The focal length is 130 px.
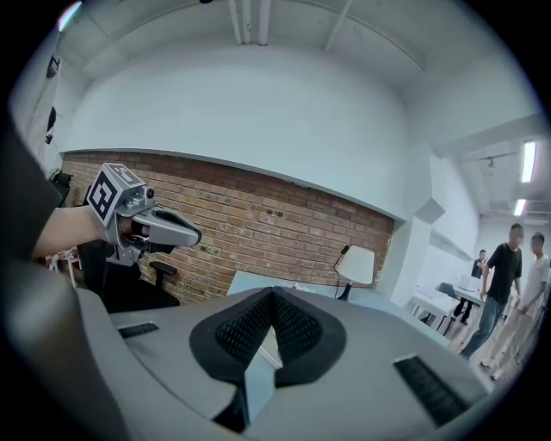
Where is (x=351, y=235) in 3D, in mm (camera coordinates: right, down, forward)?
(572, 121, 884)

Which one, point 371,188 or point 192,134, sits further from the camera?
point 371,188

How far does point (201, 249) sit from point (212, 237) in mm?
119

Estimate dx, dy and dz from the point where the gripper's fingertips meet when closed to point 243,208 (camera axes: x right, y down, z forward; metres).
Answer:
(-0.194, -0.119, 0.697)

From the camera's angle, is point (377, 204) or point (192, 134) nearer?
point (192, 134)

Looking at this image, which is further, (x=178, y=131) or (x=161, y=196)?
(x=161, y=196)

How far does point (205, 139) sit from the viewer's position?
64.1cm

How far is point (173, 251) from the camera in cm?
76.7

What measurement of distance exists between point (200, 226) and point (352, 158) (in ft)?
3.562

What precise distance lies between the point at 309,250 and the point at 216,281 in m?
0.674

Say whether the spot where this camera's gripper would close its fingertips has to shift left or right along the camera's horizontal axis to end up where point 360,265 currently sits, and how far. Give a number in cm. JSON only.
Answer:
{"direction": "right", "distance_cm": 44.5}

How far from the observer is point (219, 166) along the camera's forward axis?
777 mm

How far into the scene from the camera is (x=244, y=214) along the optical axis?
0.806m

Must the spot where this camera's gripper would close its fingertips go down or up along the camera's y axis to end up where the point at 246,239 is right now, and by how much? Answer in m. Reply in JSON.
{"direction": "down", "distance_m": 0.078}

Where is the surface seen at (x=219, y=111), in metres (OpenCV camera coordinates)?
(-0.349, -0.674, 0.635)

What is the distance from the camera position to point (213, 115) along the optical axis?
0.635m

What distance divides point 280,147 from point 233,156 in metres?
0.265

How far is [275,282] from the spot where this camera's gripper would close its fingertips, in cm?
76.8

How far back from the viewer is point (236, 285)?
647 millimetres

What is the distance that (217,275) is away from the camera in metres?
0.798

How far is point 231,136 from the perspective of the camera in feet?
2.142

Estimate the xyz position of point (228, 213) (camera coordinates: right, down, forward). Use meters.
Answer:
(-0.295, -0.039, 0.796)

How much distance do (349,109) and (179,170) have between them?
4.251ft

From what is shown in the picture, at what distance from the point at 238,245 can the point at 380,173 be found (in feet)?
3.578

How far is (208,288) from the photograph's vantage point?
2.603 feet
